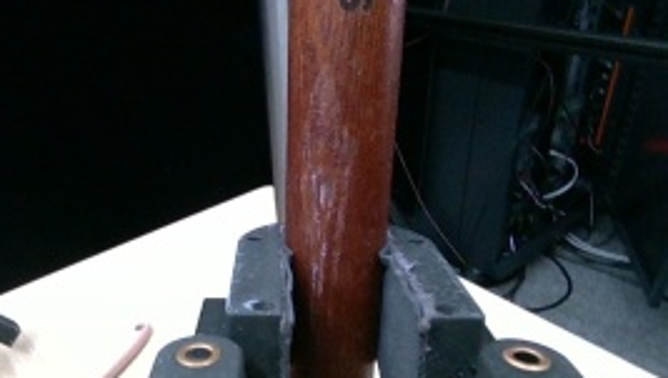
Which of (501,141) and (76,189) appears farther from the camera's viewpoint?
(501,141)

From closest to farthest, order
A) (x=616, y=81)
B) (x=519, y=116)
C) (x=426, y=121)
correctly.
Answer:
(x=519, y=116)
(x=426, y=121)
(x=616, y=81)

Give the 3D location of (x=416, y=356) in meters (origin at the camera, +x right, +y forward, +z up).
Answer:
(0.011, 0.075, -0.023)

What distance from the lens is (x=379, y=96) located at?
3.30 inches

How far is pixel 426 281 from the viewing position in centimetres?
8.1

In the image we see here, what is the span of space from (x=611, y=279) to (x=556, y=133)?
18.42 inches

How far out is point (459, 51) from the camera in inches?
55.77

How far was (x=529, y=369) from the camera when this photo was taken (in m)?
0.068

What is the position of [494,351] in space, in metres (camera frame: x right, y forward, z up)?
(0.020, 0.071, -0.021)

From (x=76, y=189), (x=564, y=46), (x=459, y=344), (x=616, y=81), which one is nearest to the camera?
(x=459, y=344)

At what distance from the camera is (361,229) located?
0.287 ft

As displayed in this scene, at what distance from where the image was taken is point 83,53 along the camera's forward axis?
1149 mm

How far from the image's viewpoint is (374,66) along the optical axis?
82 millimetres

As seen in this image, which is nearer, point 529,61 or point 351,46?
point 351,46

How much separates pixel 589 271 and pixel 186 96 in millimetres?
1310

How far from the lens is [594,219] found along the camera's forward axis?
184.4 cm

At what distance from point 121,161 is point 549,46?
3.190 ft

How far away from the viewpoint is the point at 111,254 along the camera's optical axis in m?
0.620

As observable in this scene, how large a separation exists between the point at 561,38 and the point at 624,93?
0.767 m

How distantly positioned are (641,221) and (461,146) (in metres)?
0.536

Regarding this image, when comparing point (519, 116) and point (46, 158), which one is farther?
point (519, 116)

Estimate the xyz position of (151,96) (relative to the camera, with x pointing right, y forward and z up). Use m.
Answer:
(-0.440, 1.288, 0.222)

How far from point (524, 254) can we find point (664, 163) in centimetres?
42.3
